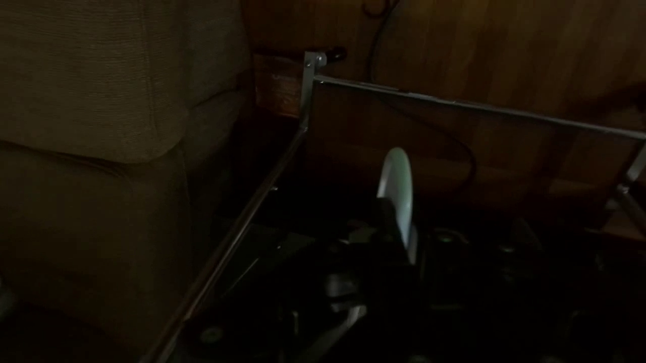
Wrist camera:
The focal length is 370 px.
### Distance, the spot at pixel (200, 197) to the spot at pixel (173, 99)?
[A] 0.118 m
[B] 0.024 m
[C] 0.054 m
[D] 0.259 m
[D] 0.259 m

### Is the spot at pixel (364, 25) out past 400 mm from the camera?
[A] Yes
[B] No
[A] Yes

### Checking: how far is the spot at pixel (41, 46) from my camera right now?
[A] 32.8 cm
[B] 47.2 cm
[B] 47.2 cm

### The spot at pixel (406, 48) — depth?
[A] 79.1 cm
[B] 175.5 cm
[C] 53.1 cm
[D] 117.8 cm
[A] 79.1 cm

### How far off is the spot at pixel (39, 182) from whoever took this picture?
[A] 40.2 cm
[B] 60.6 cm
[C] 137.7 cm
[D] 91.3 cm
[B] 60.6 cm

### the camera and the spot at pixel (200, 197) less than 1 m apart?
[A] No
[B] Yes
[B] Yes

